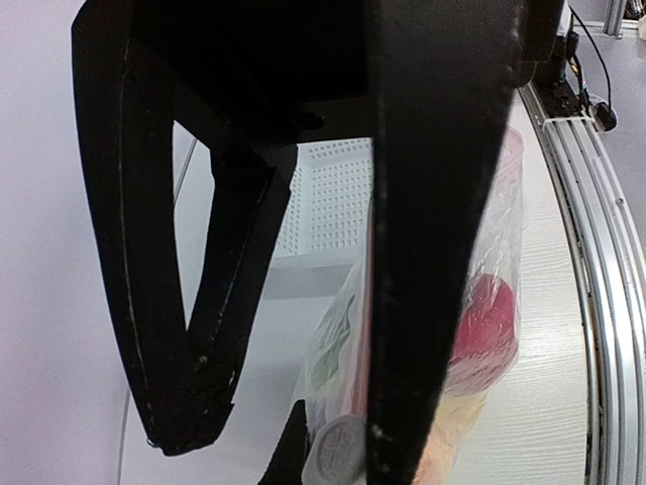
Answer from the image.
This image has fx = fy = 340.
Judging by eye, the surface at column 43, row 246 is 42.2 centimetres from the camera.
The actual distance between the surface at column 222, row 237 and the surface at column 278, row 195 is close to 2.0 centimetres.
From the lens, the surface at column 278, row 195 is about 8.7 centimetres away.
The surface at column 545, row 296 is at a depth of 36.8 centimetres.
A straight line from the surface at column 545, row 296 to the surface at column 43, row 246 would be 72.3 centimetres long.
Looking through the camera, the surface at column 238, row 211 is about 7.9 centimetres away.
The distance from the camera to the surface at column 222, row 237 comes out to 7.5 centimetres.
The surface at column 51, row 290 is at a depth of 42.9 centimetres.
